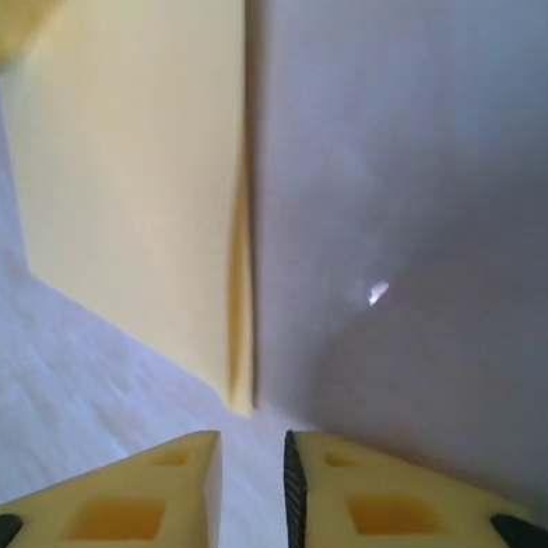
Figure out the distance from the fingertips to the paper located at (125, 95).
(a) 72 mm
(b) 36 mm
(a)

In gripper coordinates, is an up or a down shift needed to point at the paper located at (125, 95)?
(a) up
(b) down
(a)

